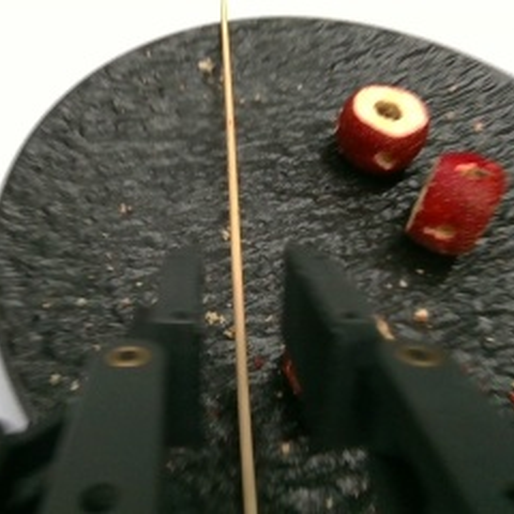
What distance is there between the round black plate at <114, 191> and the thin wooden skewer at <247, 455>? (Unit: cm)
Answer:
8.8 centimetres.
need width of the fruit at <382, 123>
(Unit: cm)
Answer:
3.0 centimetres.
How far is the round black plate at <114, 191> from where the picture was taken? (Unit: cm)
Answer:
15.1 centimetres.
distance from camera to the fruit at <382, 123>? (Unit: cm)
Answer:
15.5 centimetres.
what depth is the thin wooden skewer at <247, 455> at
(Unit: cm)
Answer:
11.0 centimetres.
